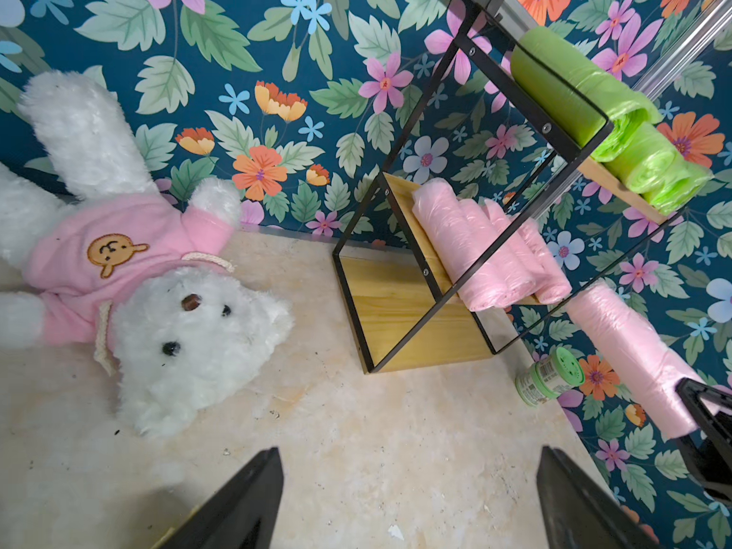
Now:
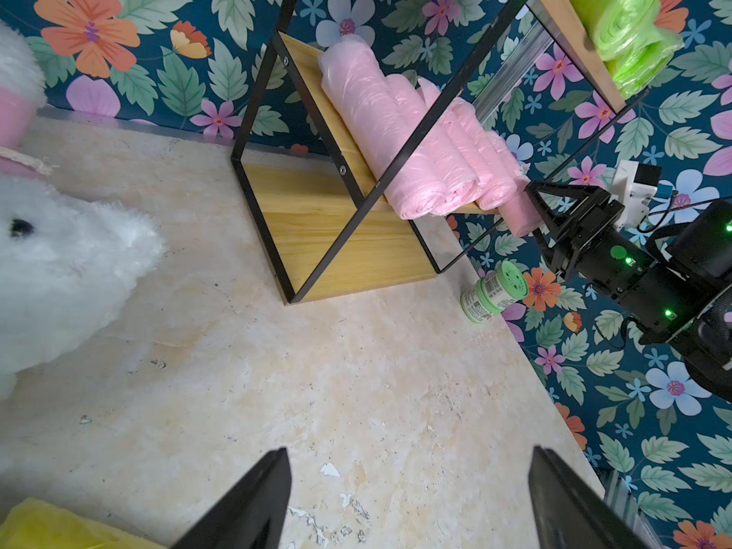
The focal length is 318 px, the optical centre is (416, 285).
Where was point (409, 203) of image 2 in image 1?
[478, 300]
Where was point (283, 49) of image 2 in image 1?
[385, 184]
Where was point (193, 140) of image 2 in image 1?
[306, 239]
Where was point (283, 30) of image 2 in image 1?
[386, 171]
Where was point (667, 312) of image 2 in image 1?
moved
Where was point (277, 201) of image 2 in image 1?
[363, 286]
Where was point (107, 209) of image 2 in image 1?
[264, 296]
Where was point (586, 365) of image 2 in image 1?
[654, 465]
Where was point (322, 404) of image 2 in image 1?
[391, 467]
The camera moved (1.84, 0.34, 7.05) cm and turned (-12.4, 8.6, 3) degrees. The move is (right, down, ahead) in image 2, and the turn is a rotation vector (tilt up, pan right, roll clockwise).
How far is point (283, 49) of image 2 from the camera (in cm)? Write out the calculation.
In image 1: (385, 184)
Lens distortion: small, but non-square pixels can throw off triangulation
Estimated depth ≈ 31.3 cm
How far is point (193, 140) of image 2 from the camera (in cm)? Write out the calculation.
In image 1: (306, 239)
Lens distortion: small, but non-square pixels can throw off triangulation
Estimated depth ≈ 41.1 cm
